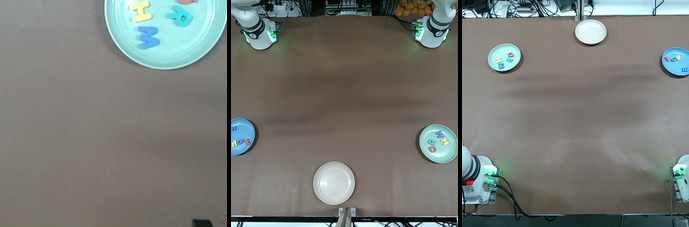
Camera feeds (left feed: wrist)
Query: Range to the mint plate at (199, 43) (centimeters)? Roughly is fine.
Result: Around 61 centimeters.
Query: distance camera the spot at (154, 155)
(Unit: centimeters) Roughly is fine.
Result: Around 67 centimeters.
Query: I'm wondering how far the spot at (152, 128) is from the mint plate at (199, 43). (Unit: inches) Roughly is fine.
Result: Around 7 inches.
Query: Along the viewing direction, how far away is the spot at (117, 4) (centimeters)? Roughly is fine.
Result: Around 60 centimeters.
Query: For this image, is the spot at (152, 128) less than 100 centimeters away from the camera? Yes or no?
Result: Yes.
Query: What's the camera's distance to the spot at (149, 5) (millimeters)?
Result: Around 605 millimeters.
